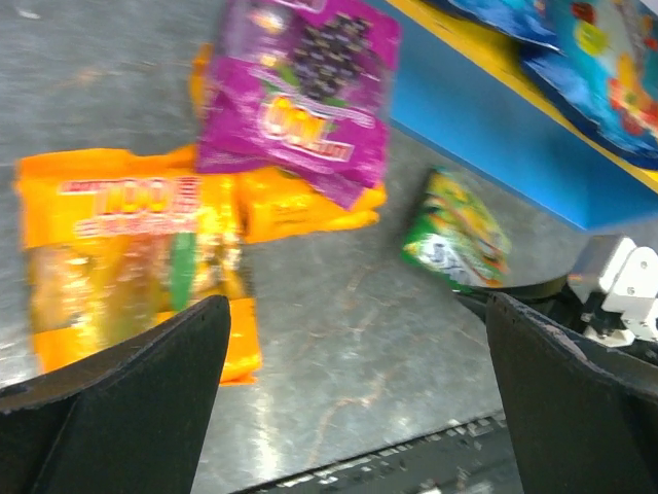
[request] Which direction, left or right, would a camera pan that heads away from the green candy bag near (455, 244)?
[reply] left
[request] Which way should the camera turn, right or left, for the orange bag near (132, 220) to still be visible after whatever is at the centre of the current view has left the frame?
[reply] left
